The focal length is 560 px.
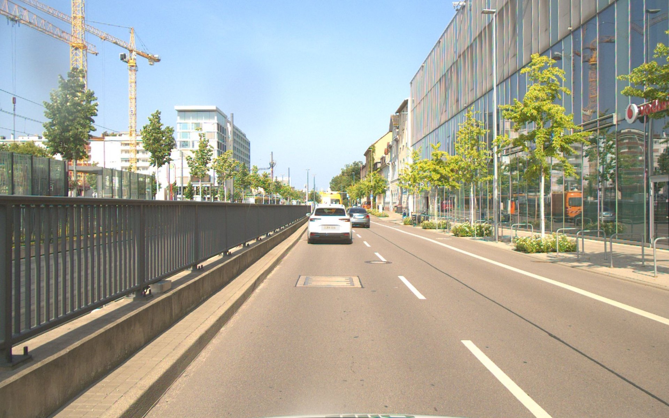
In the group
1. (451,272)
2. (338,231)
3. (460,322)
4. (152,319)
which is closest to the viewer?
(152,319)

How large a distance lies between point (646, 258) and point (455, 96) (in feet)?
116

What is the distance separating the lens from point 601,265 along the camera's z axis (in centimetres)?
1486

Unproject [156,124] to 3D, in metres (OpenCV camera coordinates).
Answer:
(-9.61, -4.02, 29.41)

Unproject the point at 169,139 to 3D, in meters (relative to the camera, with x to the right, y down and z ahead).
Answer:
(-9.18, -3.39, 30.20)

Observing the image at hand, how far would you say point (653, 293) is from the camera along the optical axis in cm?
1030

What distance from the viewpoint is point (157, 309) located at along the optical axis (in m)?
5.78

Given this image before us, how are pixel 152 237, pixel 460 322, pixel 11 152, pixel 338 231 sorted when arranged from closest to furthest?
pixel 152 237 < pixel 460 322 < pixel 11 152 < pixel 338 231

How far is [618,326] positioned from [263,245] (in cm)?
995

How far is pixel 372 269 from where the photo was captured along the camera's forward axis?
1344 cm

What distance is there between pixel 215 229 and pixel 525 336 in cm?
544

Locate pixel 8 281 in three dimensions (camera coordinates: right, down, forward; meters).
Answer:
(-2.02, 0.44, 3.42)

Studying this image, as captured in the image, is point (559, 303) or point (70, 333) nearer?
point (70, 333)

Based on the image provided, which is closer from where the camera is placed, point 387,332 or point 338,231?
point 387,332

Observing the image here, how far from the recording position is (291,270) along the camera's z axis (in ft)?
43.3

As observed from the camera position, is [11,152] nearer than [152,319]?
No

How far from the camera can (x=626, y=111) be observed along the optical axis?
2087cm

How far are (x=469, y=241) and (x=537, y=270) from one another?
35.5ft

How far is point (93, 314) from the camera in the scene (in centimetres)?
498

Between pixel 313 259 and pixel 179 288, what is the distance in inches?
357

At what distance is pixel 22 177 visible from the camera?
19.0 meters

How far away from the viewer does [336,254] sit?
681 inches

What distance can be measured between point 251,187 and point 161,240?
211 feet
